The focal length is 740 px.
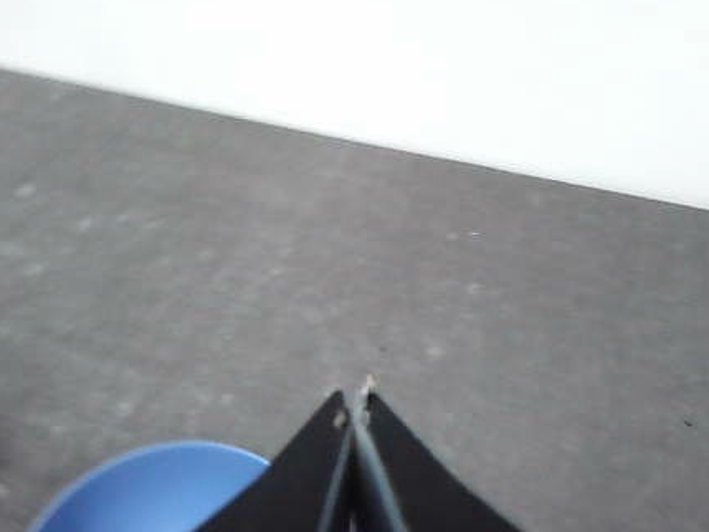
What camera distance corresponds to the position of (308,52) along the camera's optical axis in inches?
30.23

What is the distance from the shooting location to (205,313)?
23.17 inches

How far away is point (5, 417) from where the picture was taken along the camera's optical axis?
0.50m

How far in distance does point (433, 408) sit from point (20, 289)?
0.34 metres

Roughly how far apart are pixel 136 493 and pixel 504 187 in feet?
1.60

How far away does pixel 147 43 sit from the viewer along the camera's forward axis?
0.81 metres

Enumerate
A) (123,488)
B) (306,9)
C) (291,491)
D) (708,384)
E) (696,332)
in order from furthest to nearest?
(306,9)
(696,332)
(708,384)
(123,488)
(291,491)

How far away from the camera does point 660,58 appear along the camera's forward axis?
68.1 centimetres

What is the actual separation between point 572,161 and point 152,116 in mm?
449

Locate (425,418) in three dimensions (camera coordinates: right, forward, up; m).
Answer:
(0.050, 0.524, -0.108)

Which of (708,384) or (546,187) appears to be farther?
(546,187)

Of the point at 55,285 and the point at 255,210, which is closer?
the point at 55,285

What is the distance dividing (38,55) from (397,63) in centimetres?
42.0

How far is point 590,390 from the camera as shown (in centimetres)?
55.4

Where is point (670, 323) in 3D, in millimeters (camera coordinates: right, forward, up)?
(260, 616, -47)

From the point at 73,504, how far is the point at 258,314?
235 mm

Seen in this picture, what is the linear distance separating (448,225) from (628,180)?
0.20 m

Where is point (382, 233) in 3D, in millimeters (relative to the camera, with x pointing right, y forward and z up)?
(26, 683, 30)

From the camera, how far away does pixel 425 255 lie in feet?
2.18

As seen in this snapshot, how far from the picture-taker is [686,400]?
552mm

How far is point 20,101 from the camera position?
0.82 metres

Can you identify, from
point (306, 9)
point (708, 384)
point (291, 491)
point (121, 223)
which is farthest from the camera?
point (306, 9)
